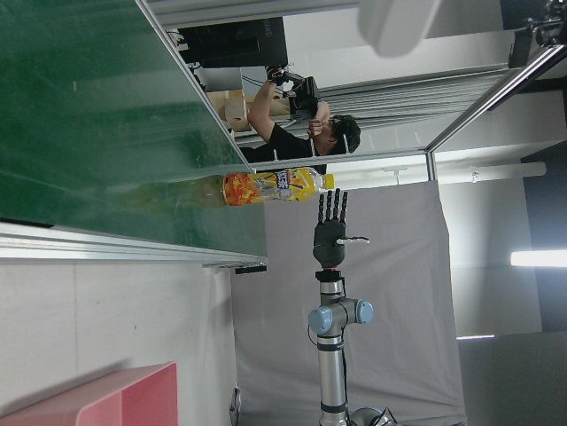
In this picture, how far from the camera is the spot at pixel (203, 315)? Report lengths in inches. The camera sees the spot at pixel (203, 315) at a depth of 51.2 inches.
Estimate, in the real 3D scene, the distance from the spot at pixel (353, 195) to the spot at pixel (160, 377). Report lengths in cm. The real-world distance between the spot at pixel (353, 195) and the spot at pixel (160, 377) is approximately 121.6 centimetres.
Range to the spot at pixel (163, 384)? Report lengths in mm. The depth of the spot at pixel (163, 384) is 745 millimetres.
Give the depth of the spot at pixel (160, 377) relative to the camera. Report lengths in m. From the lens, the spot at pixel (160, 377) is about 0.748 metres away.
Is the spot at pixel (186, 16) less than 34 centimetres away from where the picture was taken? no
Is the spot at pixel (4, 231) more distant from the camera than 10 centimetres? yes
